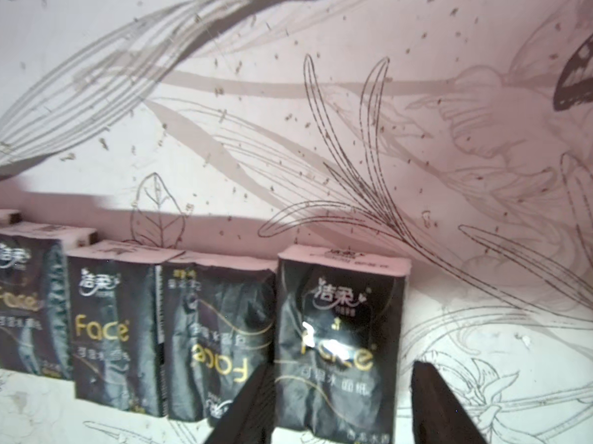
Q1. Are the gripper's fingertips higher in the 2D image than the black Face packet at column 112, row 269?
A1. no

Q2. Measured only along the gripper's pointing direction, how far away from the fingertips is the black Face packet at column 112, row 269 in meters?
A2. 0.045 m

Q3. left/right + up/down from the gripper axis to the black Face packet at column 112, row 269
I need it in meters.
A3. 0.095 m to the left / 0.002 m up

